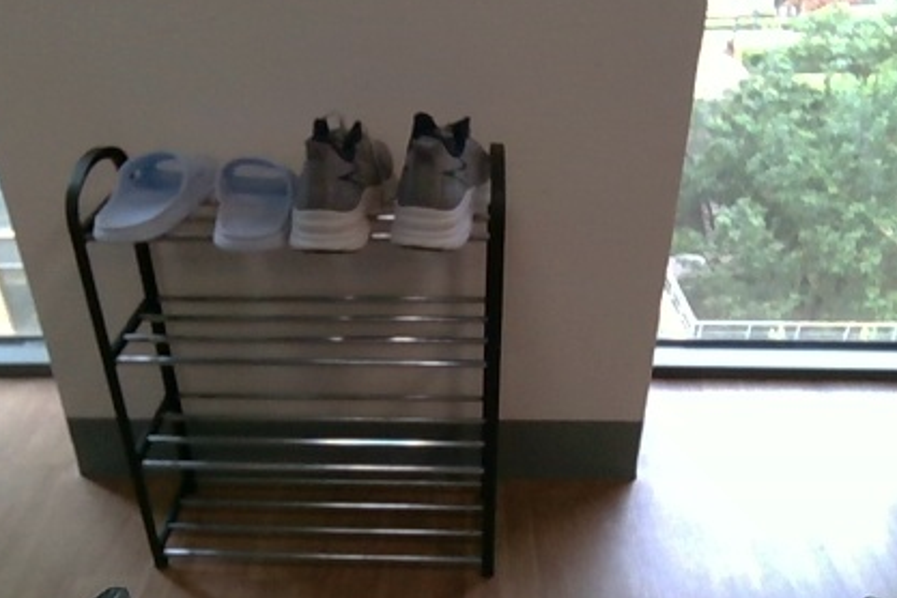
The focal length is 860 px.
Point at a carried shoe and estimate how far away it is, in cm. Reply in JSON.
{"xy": [444, 186], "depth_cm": 100.7}
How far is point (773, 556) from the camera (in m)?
1.232
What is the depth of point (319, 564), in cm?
122.4
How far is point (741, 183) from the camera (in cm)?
155.8
